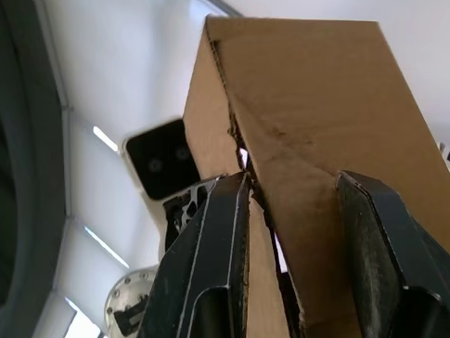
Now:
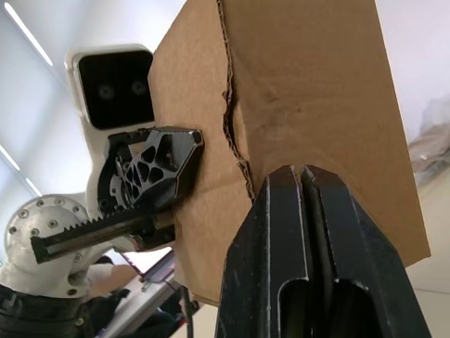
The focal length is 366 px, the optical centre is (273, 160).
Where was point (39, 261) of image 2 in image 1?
[125, 333]
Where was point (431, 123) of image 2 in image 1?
out of view
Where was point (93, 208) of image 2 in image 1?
hidden
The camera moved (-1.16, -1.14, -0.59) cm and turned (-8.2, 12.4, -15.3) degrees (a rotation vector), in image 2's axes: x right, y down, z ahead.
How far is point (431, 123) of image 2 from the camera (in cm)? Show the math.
Same point in image 1: out of view, so can't triangulate
Depth by eye ≈ 66.8 cm
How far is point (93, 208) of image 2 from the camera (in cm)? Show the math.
Same point in image 1: hidden, so can't triangulate
Depth by eye ≈ 19.3 cm
